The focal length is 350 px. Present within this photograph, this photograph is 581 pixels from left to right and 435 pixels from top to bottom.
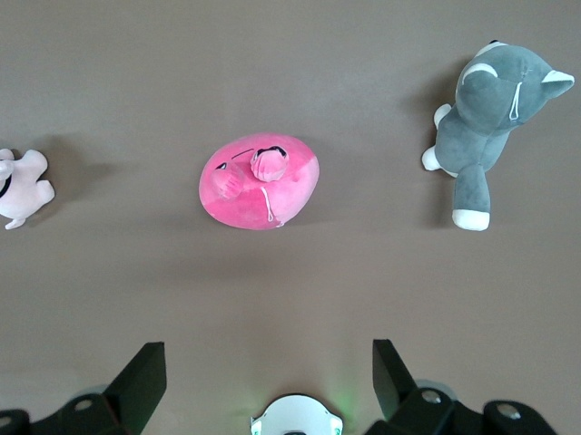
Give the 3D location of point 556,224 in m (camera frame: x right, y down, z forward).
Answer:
(0.485, 0.010, 0.638)

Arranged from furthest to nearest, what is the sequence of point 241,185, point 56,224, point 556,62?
point 56,224 > point 556,62 > point 241,185

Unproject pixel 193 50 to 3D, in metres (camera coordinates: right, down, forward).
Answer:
(-0.166, -0.284, 0.587)

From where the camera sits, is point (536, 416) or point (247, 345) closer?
point (536, 416)

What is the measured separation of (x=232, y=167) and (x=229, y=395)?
0.513m

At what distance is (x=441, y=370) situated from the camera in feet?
2.319

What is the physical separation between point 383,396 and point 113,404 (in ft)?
0.306

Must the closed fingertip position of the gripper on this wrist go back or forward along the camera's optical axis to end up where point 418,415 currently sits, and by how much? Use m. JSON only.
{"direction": "back", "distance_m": 0.067}

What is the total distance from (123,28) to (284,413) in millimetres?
756

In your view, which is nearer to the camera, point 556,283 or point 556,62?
point 556,62

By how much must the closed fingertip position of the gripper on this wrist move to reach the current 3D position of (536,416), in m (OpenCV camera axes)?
(0.076, -0.007, -0.070)

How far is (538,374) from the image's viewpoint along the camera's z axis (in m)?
0.705

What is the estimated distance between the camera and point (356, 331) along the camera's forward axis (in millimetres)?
692

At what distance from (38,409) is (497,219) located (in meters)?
1.004

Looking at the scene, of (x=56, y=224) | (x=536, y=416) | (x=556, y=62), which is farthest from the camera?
(x=56, y=224)

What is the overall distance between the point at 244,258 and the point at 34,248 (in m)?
0.403

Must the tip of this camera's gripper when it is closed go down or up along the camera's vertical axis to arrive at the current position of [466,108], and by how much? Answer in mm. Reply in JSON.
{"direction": "up", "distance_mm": 216}

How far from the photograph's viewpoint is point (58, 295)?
2.247ft

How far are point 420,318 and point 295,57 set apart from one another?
0.536 m

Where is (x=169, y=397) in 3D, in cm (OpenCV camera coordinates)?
(-25.8, 37.4, 73.0)

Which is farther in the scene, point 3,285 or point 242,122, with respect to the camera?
point 3,285

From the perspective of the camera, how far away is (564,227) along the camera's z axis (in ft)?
2.098

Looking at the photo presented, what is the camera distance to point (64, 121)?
614 millimetres

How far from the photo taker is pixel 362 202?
25.07 inches

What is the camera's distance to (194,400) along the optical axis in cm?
73.0

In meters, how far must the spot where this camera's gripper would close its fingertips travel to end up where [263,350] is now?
0.579

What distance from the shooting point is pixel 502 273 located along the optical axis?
2.169 feet
